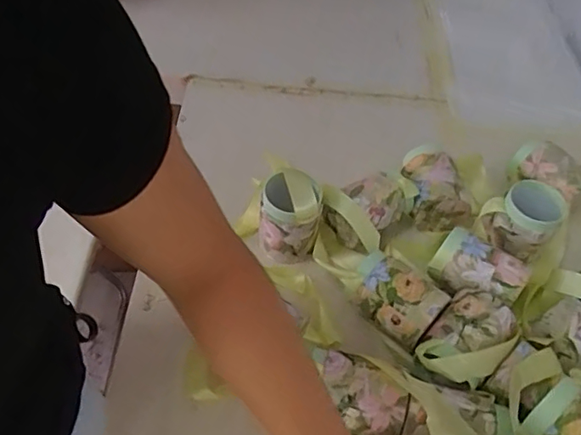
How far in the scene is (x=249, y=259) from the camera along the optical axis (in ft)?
1.261

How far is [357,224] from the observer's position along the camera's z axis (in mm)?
624

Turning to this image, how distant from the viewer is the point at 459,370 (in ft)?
1.690

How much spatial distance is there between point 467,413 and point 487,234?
0.832 feet

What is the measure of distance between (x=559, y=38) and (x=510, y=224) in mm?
526

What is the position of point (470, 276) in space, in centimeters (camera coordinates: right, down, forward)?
(20.2, 6.6, 60.0)

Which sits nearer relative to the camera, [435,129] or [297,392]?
[297,392]

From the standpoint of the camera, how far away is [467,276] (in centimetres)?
60.1

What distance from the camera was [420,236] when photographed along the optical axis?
0.709m

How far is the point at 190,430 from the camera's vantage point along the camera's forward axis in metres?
0.522

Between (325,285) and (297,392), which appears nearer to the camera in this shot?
(297,392)

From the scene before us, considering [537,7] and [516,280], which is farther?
[537,7]

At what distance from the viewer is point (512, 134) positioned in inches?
31.37

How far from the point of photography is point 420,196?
66.5cm

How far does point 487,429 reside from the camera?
0.484 meters

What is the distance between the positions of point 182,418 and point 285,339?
8.56 inches

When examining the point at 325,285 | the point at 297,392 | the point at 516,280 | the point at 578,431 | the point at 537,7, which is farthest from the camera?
the point at 537,7

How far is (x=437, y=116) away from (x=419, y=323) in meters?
0.411

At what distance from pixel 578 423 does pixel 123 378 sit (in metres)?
0.419

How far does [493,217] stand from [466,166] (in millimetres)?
104

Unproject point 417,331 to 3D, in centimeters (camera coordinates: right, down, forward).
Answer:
(13.2, 11.8, 55.4)

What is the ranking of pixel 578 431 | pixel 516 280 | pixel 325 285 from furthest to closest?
pixel 325 285 > pixel 516 280 > pixel 578 431

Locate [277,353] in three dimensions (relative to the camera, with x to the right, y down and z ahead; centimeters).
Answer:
(-0.9, 9.4, 36.9)
